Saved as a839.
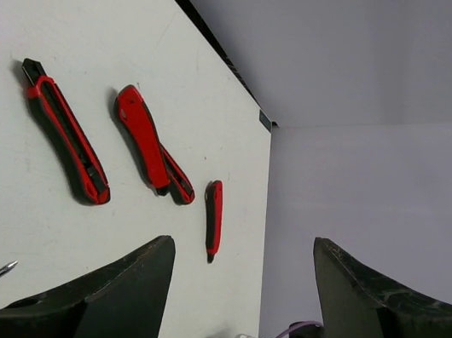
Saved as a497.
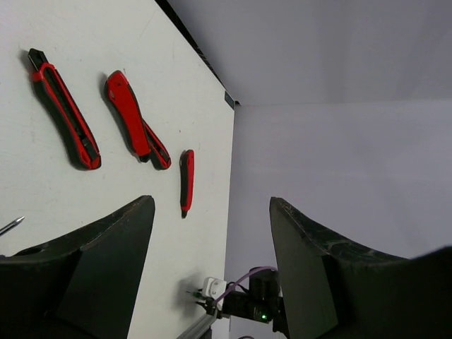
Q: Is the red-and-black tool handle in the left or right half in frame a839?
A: left
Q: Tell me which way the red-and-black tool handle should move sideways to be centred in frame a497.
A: right
